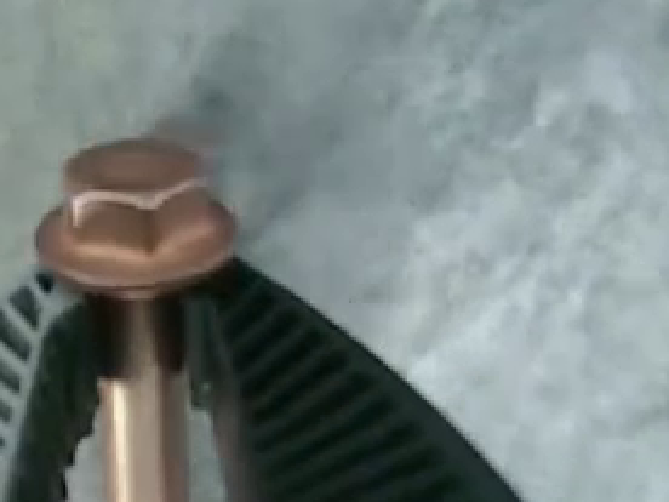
**Question:** What's the camera's distance to the copper-coloured bolt located at 139,217?
**Answer:** 110 mm

**Question:** What distance separates the spot at pixel 23,299 from the camera?
**Answer:** 114 mm

**Question:** Give the depth of the spot at pixel 124,258 relative to the camera.
**Answer:** 111 mm

**Question:** What's the as-the-crow-flies distance from the copper-coloured bolt located at 139,217 to the spot at pixel 124,258?
**Answer:** 5 mm

